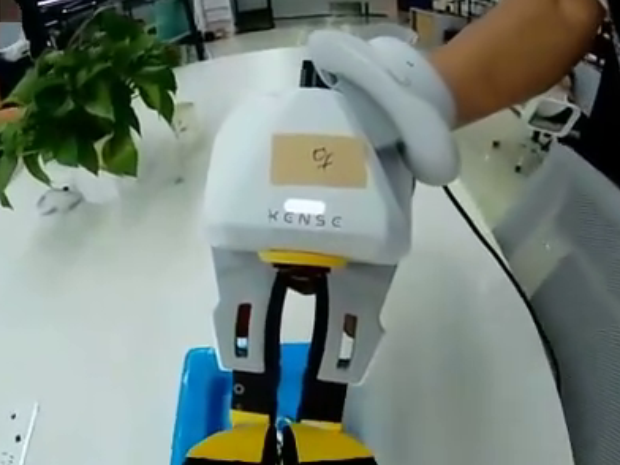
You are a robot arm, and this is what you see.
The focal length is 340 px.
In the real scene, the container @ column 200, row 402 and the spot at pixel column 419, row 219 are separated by 356 mm, point to point.
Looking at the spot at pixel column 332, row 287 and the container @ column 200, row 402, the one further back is the container @ column 200, row 402.
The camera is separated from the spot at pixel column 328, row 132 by 88 mm.
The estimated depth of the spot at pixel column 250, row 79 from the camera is 1025 mm.
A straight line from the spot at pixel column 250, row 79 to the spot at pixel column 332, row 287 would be 1047 mm long.
